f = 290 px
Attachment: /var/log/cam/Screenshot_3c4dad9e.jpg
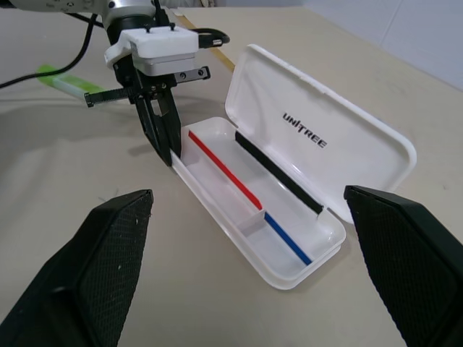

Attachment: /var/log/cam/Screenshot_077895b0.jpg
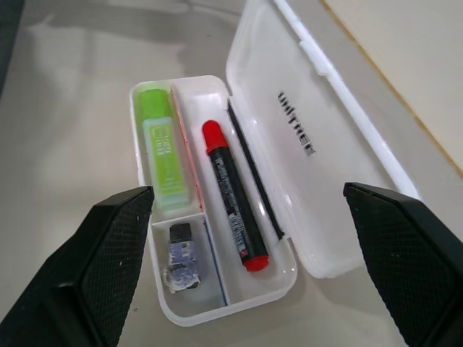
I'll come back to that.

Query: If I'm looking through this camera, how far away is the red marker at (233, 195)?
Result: About 20.5 cm
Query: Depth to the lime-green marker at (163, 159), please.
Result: About 21.8 cm
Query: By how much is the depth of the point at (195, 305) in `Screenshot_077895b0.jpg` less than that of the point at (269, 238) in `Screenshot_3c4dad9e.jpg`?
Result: 8.8 cm
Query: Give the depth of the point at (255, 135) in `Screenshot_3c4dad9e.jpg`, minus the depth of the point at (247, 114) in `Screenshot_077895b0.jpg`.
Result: 9.4 cm
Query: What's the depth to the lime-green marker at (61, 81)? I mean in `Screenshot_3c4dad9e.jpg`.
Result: About 35.9 cm
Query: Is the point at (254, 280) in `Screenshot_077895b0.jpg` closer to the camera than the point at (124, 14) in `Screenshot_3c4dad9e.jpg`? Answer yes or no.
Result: Yes
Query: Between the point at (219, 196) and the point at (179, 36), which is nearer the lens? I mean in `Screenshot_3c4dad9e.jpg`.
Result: The point at (179, 36)
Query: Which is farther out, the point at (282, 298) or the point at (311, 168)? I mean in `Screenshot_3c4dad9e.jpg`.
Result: The point at (311, 168)
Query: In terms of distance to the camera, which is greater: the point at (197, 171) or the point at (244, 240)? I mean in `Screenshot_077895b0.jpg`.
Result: The point at (197, 171)
